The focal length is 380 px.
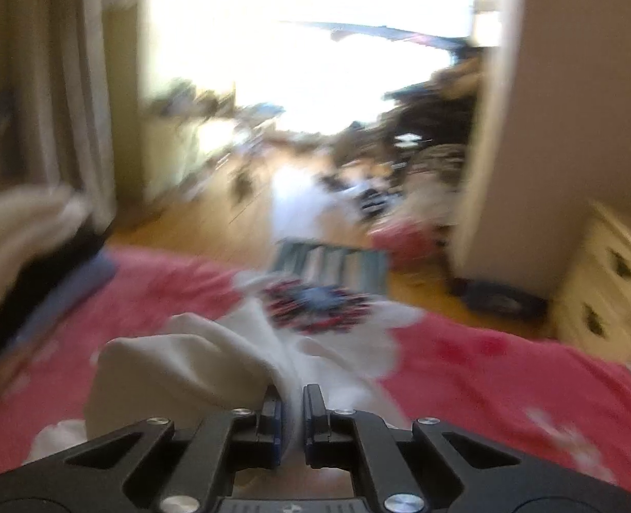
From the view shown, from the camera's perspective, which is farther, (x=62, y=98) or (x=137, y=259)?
(x=62, y=98)

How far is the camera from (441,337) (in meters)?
0.42

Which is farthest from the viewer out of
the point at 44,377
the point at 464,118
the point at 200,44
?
the point at 200,44

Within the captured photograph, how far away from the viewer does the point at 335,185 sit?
6.750 feet

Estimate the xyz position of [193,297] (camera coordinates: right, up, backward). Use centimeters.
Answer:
(-14.1, -4.6, -42.8)

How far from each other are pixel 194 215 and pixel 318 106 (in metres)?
1.47

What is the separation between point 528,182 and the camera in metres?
1.13

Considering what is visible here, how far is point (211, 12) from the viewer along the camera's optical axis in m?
1.93

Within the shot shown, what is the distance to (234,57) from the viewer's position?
2306 millimetres

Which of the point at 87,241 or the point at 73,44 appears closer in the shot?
the point at 87,241

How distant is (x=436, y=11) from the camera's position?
91.27 inches

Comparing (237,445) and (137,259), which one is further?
(137,259)

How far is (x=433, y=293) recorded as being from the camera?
54.70 inches

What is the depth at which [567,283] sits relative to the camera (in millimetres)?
1096

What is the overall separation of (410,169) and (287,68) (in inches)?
60.05

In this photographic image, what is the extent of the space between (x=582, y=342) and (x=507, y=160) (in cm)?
62.2

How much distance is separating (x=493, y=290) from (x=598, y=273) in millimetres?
441

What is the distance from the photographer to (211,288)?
17.58 inches

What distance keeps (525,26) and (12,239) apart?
1.37 meters

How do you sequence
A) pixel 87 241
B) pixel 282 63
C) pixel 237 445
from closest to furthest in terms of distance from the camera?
pixel 237 445
pixel 87 241
pixel 282 63

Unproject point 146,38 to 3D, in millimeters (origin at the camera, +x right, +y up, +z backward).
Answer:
(-760, 1045, -1459)

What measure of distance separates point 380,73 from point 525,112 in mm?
1755

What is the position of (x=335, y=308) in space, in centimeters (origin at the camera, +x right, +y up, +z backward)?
(2.3, -6.0, -43.8)
